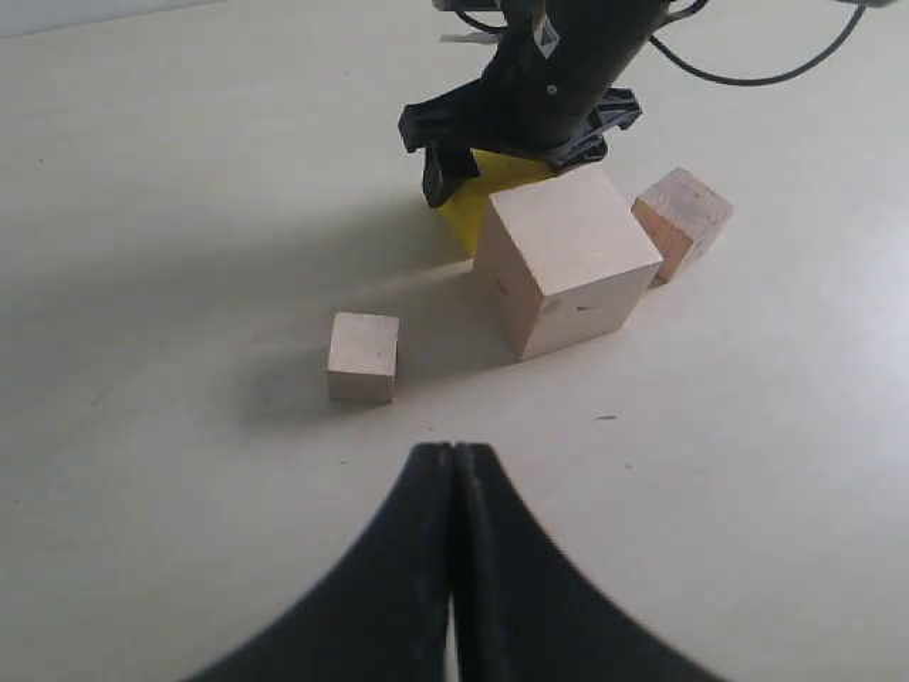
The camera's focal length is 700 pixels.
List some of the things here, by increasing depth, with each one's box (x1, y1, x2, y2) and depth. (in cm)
1. small wooden block: [328, 313, 399, 404]; 40.2 cm
2. large wooden block: [474, 166, 662, 359]; 40.2 cm
3. small wooden block: [632, 168, 734, 281]; 46.9 cm

